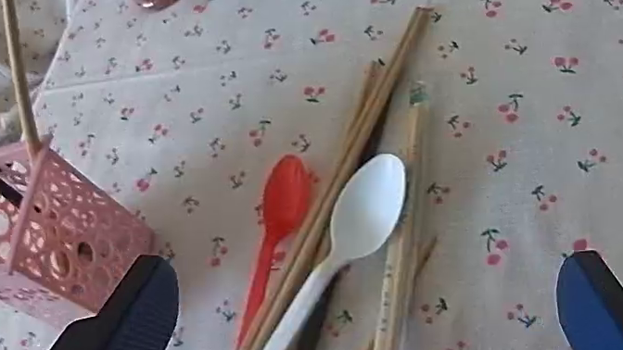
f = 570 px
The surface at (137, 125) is zero centimetres above the table.
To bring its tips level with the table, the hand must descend thirteen centimetres.
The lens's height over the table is twenty-five centimetres.
